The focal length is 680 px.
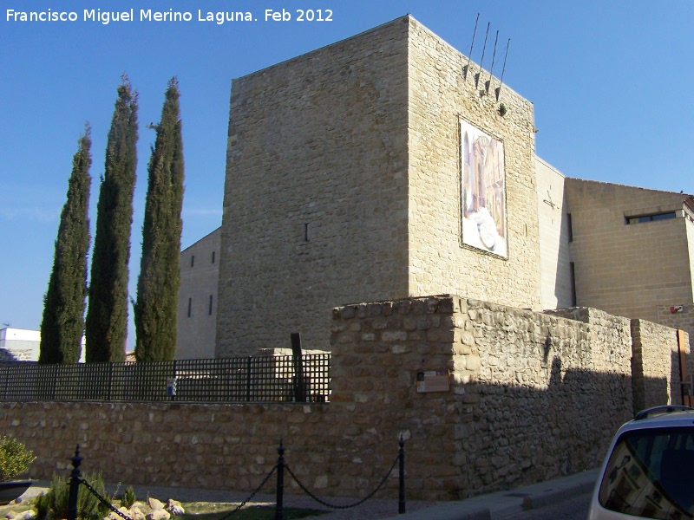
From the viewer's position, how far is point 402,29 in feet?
53.9

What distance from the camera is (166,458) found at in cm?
1079

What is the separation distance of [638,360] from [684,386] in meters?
4.02

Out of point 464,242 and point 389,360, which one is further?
point 464,242

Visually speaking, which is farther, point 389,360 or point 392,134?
point 392,134

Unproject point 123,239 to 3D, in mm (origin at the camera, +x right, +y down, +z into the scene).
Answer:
(-5735, -523, 17453)

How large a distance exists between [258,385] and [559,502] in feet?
15.1

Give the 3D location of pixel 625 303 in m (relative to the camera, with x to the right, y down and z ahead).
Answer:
(9.96, 1.57, 24.36)

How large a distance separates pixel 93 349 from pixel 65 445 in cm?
442

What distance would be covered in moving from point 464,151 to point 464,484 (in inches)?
423

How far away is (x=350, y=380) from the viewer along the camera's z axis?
943 cm

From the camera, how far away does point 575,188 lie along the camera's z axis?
2680 centimetres

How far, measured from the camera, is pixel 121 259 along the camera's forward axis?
17234 mm

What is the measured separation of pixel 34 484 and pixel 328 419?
20.6 ft

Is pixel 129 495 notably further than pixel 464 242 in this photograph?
No

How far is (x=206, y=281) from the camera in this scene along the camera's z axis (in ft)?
82.4

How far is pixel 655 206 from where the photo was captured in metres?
24.3

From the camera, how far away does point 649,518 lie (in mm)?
3389

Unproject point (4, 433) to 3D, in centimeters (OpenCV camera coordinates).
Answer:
(-700, 356, 1391)

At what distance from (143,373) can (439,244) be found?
7.53 metres

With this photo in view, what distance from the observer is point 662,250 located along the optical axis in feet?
78.2
